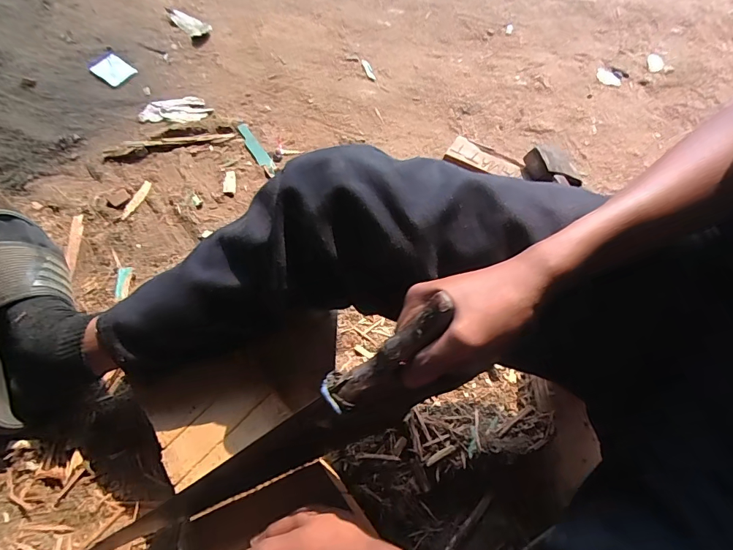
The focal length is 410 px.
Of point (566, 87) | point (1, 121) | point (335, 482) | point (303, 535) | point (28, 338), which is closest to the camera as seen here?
point (303, 535)

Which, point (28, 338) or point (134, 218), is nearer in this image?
point (28, 338)

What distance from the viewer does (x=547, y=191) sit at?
1.149 ft

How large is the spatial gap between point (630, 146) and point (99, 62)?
1050 mm

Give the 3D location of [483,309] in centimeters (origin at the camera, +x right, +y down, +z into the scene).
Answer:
(7.3, 2.2, 25.5)

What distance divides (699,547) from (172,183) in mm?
766

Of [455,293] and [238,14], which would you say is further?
[238,14]

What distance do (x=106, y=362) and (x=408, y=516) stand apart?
0.384 meters

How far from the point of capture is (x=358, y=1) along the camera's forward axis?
96.0 cm

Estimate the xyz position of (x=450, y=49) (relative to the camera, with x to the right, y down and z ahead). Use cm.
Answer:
(18.8, -50.3, 91.1)

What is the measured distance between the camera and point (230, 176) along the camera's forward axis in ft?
2.310

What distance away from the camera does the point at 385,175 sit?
1.093 ft

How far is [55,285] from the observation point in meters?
0.491

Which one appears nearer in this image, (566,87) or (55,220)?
(55,220)

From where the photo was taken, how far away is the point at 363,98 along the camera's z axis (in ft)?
2.667

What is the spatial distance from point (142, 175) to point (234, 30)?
42.7 centimetres

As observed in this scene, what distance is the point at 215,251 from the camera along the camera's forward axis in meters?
0.397

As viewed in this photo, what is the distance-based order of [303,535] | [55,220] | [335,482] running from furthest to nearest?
[55,220] → [335,482] → [303,535]

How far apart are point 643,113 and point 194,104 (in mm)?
898

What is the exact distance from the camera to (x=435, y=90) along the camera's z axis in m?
0.840

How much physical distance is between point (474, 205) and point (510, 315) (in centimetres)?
11.0

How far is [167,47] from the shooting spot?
0.863 m

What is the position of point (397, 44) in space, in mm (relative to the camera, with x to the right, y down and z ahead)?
(68, -508, 902)
